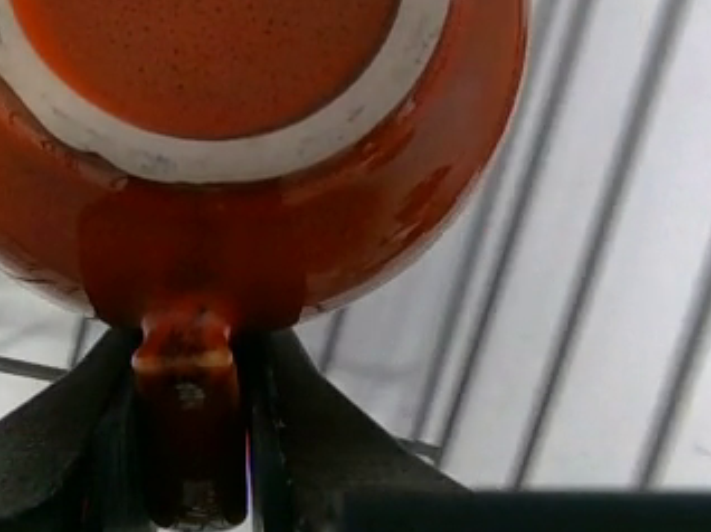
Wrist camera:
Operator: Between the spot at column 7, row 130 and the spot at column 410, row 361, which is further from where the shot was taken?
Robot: spot at column 410, row 361
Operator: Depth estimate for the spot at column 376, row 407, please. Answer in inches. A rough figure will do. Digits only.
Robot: 10
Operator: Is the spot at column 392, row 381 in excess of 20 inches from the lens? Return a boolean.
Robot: False
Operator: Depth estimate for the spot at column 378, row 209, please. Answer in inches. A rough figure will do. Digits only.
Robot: 4
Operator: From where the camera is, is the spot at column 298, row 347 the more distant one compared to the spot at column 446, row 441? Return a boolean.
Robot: False
